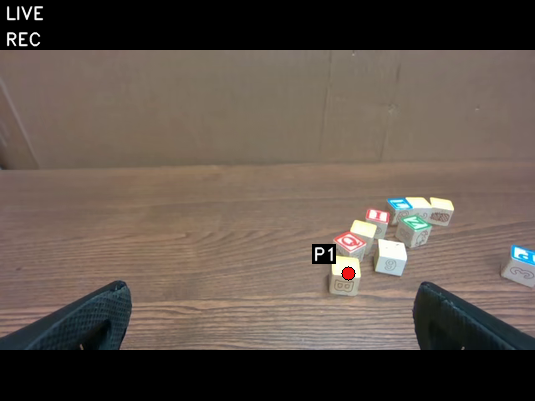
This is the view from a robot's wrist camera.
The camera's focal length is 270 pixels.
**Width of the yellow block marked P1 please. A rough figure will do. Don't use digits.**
three centimetres

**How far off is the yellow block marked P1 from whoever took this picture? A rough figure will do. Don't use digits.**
twenty-nine centimetres

